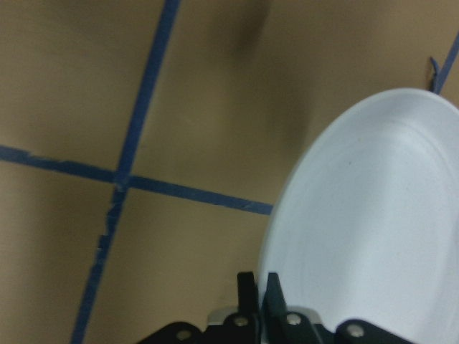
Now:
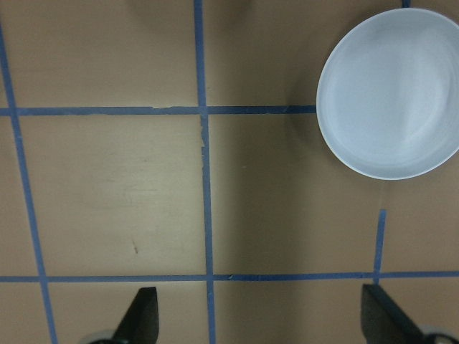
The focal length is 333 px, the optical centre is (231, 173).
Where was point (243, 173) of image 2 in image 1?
[159, 283]
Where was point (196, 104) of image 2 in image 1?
[113, 168]
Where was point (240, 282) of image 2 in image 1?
out of view
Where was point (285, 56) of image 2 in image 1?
[267, 135]
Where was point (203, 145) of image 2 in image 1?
[106, 231]
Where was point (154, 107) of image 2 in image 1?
[32, 154]
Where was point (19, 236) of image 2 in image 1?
out of view
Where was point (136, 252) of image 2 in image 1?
out of view
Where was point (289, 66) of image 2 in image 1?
[268, 149]
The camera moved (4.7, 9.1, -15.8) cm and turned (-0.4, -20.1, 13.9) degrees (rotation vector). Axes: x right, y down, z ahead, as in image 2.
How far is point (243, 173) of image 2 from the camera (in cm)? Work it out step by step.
In image 1: (159, 283)
Lens distortion: small
With the camera's turn undone = (159, 283) rotated by (0.4, 20.1, -13.9) degrees = (304, 280)
Disparity in y = 280 − 173 = 107 px
Pixels from centre = 280 − 173 = 107 px
Depth = (focal length × move down − pixels from centre × move ahead) / disparity = (333 × 9.1 − 107 × (-15.8)) / 107 = (3030.3 − (-1690.6)) / 107 = 4720.9 / 107 = 44.1 cm
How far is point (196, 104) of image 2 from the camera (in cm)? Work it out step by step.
In image 1: (113, 168)
Lens distortion: small
With the camera's turn undone = (113, 168) rotated by (0.4, 20.1, -13.9) degrees = (235, 179)
Disparity in y = 179 − 104 = 75 px
Pixels from centre = 179 − 173 = 6 px
Depth = (focal length × move down − pixels from centre × move ahead) / disparity = (333 × 9.1 − 6 × (-15.8)) / 75 = (3030.3 − (-94.8)) / 75 = 3125.1 / 75 = 41.7 cm
